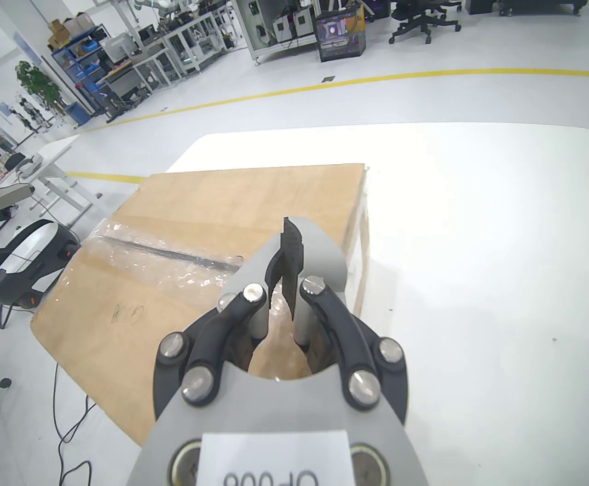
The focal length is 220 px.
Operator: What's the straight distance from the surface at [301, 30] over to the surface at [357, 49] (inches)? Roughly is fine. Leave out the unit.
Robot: 37
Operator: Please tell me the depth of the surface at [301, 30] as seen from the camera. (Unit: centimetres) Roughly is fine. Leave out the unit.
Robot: 269
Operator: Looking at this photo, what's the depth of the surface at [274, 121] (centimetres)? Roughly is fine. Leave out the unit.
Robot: 202
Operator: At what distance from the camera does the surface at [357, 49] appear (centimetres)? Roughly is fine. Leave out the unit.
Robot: 228
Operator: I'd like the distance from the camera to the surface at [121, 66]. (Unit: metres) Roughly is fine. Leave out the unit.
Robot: 4.04
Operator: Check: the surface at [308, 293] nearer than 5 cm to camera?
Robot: no
